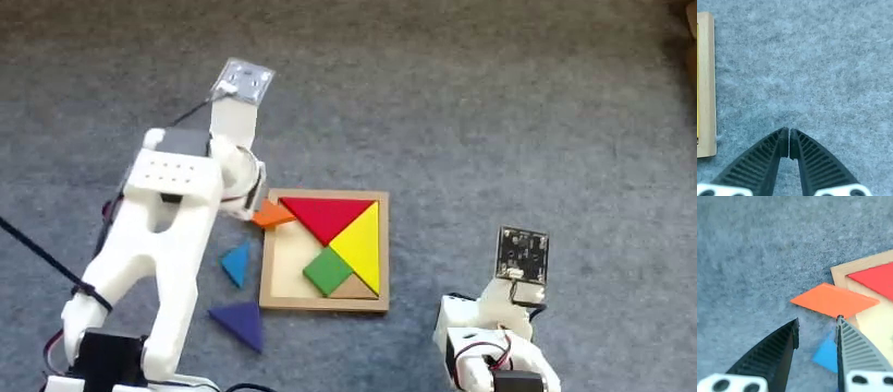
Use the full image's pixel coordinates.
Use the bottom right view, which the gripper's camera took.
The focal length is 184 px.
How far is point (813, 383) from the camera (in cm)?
18.5
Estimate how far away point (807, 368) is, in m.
0.18
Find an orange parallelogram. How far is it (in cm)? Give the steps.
Pixel: (833, 300)
Endpoints: (830, 315), (839, 287)
Span in pixels = √((839 - 830)² + (315 - 287)²) = 29 px
True span ≈ 2.6 cm
Distance from the camera = focal length · true span / span in pixels = 184 · 2.6 / 29 = 16.5 cm
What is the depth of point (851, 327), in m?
0.11
